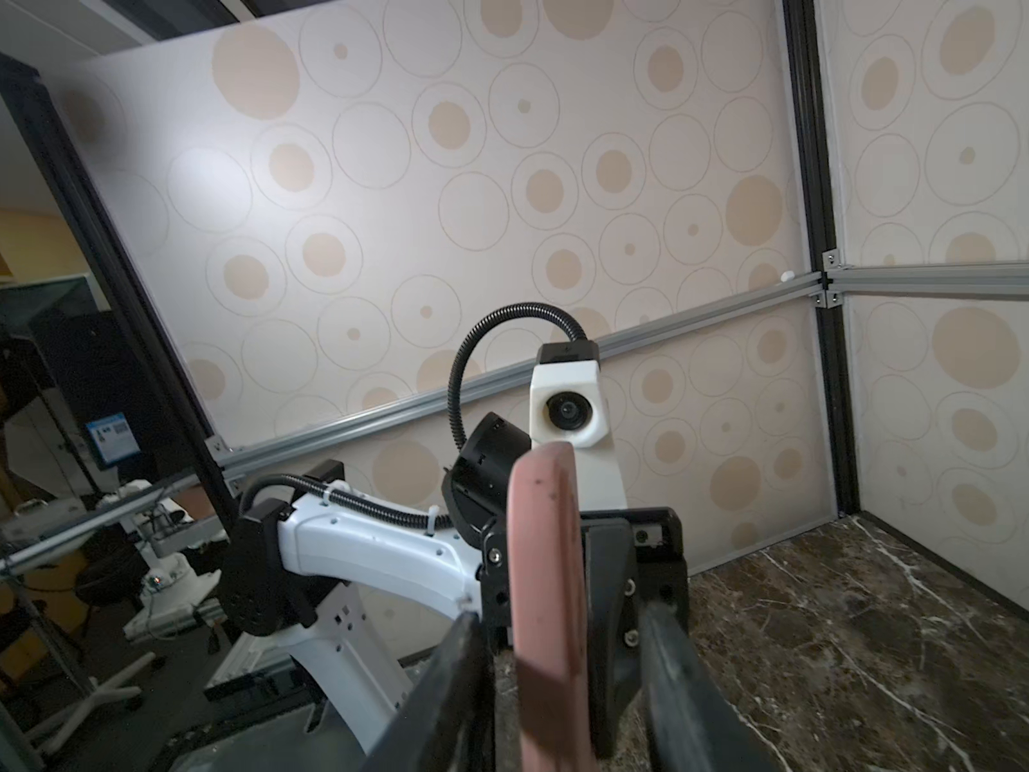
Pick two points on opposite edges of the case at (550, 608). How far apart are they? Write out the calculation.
Physical size ≈ 1.5 cm
Opposite edges: (511, 611), (585, 606)
Apparent size = √((585 − 511)² + (611 − 606)²) = 74 px
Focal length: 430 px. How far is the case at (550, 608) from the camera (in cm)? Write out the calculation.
Depth = focal length × physical size ÷ apparent size = 430 × 1.5 ÷ 74 = 8.7 cm
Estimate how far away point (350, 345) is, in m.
0.654
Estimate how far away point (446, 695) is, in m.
0.068
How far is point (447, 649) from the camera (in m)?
0.078
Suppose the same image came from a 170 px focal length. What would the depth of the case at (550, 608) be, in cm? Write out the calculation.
Depth = focal length × physical size ÷ apparent size = 170 × 1.5 ÷ 74 = 3.4 cm
